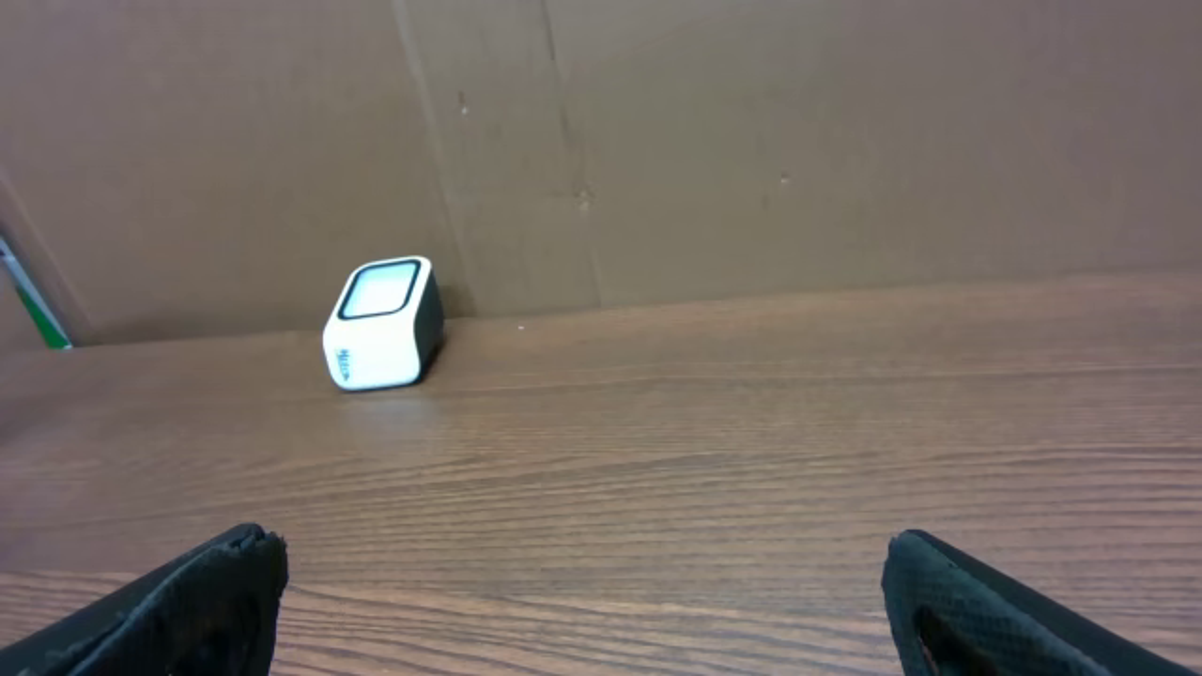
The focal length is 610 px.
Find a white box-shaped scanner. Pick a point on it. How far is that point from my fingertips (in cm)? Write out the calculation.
Where the fingertips would meet: pixel (594, 559), depth ≈ 9.5 cm
White box-shaped scanner: pixel (382, 338), depth ≈ 54.9 cm
Forward = object depth - fingertip depth = 54.9 - 9.5 = 45.4 cm
Right of the fingertips ≈ -19.2 cm
Down from the fingertips ≈ -3.2 cm
Distance = sqrt(forward^2 + right^2 + down^2) = sqrt(45.4^2 + (-19.2)^2 + (-3.2)^2) = 49.4 cm
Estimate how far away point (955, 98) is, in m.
0.503
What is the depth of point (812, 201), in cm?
56.5
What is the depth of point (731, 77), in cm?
53.2
